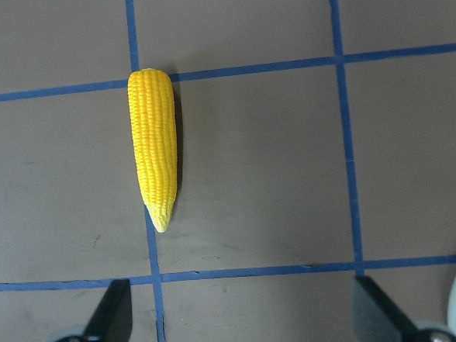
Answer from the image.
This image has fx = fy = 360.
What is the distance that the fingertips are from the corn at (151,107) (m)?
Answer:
0.262
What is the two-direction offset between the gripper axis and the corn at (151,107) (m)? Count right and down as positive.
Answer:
[-0.075, -0.087]
